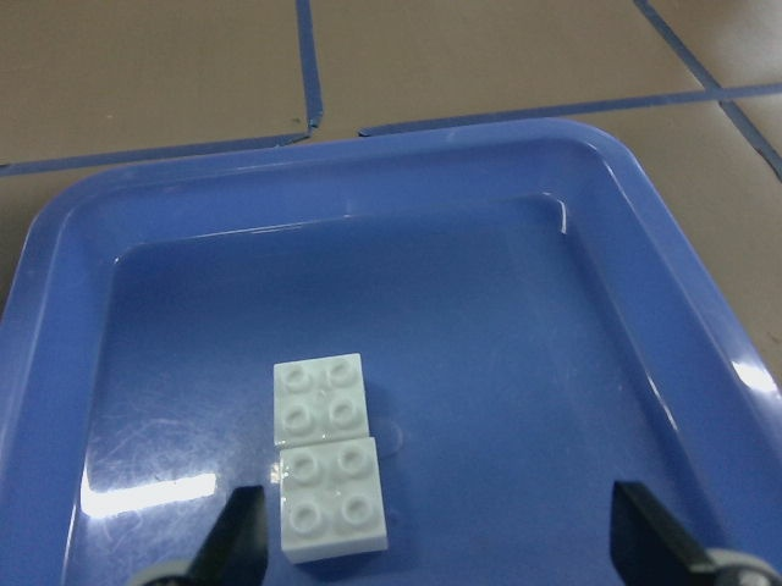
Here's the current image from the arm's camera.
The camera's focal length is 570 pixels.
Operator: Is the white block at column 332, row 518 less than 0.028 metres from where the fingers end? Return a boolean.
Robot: False
